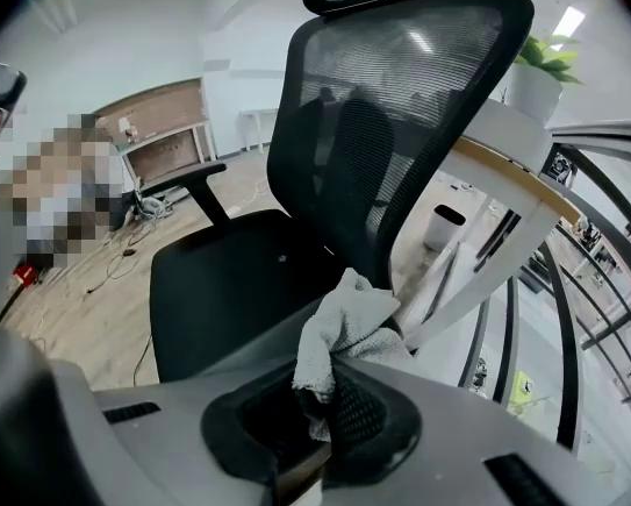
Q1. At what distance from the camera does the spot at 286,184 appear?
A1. That's 44.7 centimetres.

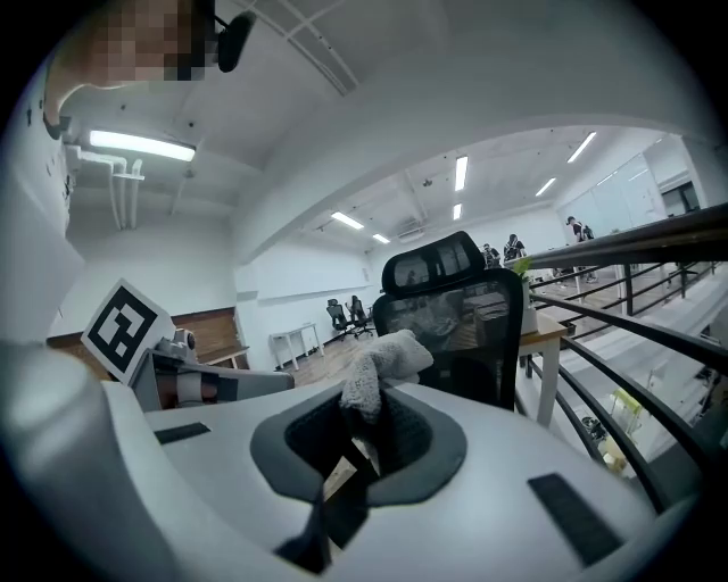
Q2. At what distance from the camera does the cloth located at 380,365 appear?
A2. That's 10.4 centimetres.

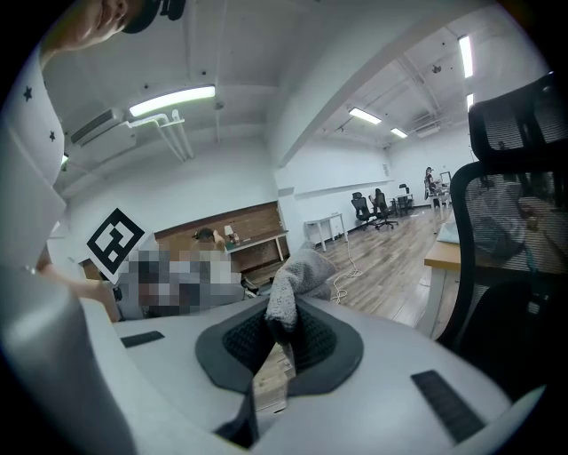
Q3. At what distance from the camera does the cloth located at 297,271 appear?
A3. That's 11.4 centimetres.

